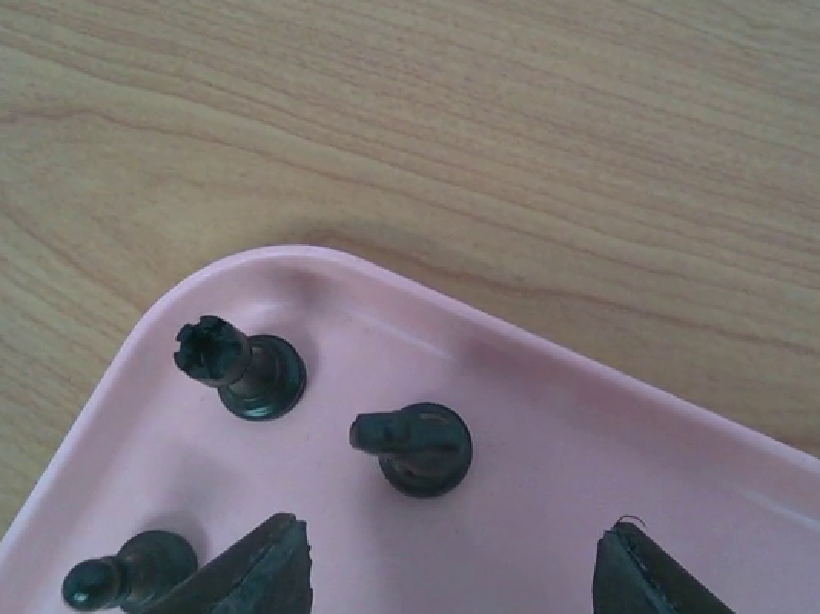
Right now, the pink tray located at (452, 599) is 1.9 centimetres from the gripper tips.
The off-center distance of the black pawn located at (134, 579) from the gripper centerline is 5.5 centimetres to the left.
